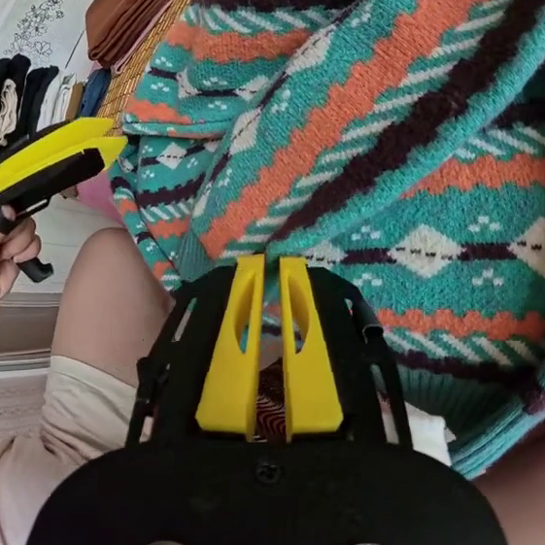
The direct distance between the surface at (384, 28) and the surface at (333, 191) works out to 118mm.
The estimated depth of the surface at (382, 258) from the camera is 179mm.
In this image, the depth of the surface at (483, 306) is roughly 145mm.
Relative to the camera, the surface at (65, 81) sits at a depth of 531mm.
